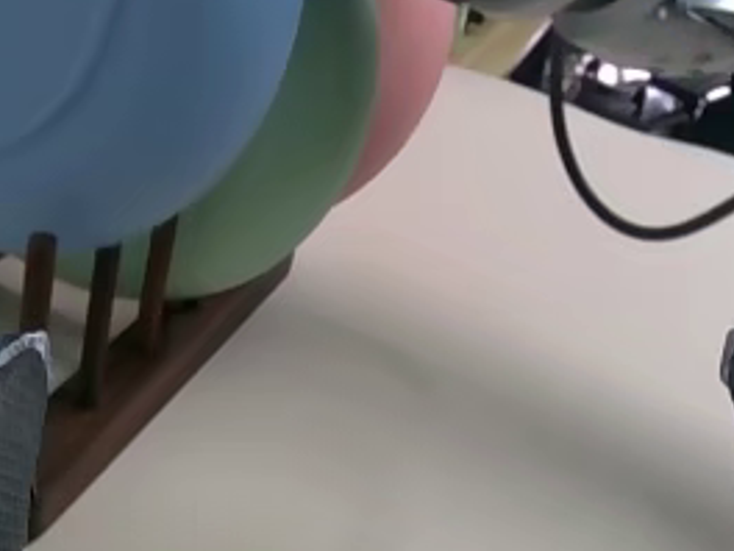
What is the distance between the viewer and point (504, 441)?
40.3 cm

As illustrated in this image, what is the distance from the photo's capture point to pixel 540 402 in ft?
1.409

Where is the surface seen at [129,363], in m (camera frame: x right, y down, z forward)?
(-0.079, 0.029, 0.357)

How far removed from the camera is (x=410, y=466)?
37.8 cm

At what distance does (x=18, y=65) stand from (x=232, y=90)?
0.168ft

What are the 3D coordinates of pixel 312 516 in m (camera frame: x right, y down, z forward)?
(-0.018, 0.076, 0.345)

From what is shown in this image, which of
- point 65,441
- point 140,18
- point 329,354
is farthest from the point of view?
point 329,354

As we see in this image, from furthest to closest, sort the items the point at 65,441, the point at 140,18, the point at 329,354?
the point at 329,354
the point at 65,441
the point at 140,18

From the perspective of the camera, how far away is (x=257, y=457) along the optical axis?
36.4 cm

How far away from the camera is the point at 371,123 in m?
0.349

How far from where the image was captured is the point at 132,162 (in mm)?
269

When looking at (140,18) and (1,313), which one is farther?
(1,313)

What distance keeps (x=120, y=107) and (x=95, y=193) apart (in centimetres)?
3.0

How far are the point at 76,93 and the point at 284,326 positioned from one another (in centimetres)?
19.6

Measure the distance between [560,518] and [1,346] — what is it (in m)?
0.306

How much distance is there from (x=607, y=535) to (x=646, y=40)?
0.160 meters

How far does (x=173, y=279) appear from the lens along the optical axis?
372 mm

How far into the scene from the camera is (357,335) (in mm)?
444

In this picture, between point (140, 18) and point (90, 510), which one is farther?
point (90, 510)

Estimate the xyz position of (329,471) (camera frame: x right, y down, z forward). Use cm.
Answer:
(-1.3, 6.5, 36.5)

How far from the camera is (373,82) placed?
13.13 inches

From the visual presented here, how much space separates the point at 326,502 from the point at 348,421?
0.046 metres

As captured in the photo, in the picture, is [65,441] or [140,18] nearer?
[140,18]
